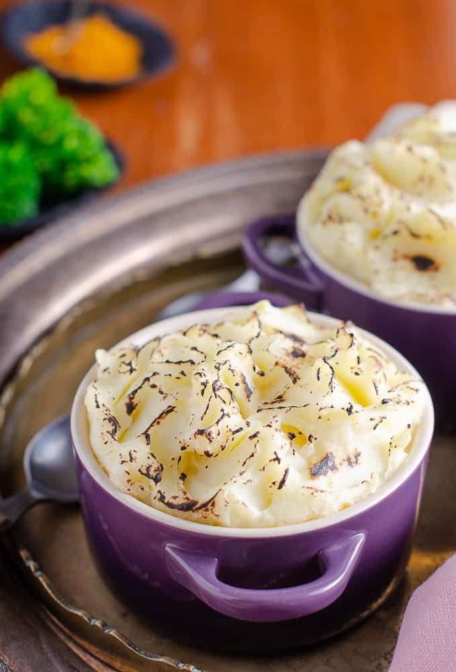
the spot at pixel (61, 498) vs the purple ceramic dish at (251, 561) farther: spot at pixel (61, 498)
the purple dish handle at (266, 599) camera depth (mm): 341
the spoon bowl at (52, 462) compared to the dish lip at (245, 531), nearer: dish lip
depth order the broccoli floret at (76, 159) vs the piped potato swirl at (252, 419) - farther: broccoli floret
estimated depth of the spot at pixel (223, 32) (mm): 894
